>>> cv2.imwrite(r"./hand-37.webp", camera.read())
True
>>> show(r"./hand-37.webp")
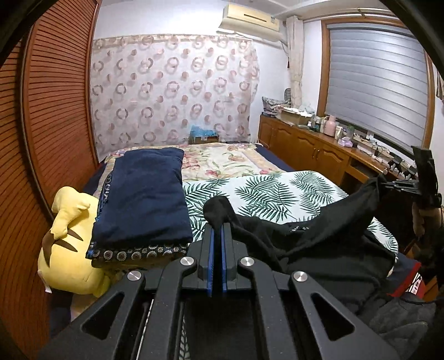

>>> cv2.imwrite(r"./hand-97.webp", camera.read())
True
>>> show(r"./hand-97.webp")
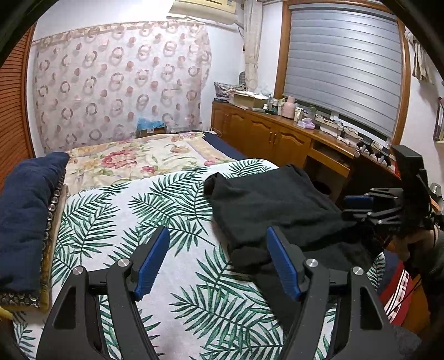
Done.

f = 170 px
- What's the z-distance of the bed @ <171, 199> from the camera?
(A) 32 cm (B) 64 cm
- A
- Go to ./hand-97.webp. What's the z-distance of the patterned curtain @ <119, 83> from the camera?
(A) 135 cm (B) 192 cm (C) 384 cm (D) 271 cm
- A
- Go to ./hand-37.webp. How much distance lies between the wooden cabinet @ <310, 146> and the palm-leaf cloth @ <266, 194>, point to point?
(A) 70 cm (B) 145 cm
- B
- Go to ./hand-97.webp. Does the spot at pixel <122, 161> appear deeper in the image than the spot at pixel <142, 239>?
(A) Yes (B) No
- A
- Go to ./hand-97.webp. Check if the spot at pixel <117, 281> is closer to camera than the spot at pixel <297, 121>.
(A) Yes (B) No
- A
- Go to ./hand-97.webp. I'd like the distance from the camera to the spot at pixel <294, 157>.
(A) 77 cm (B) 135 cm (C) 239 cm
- B
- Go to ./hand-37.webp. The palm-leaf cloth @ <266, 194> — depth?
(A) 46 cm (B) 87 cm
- A
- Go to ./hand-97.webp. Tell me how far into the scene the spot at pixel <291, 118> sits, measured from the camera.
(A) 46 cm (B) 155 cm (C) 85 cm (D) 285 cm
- B
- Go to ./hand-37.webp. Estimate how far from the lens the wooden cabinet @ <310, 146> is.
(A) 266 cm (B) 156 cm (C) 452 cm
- B
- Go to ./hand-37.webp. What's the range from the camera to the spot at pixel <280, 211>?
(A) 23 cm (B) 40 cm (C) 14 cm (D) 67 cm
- B
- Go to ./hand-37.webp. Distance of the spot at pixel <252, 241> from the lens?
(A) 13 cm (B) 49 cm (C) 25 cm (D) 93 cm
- A
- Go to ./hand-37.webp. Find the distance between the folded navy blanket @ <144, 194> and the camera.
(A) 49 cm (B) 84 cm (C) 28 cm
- C
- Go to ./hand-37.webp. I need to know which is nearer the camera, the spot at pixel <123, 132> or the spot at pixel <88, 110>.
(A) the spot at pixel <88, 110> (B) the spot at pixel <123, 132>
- A
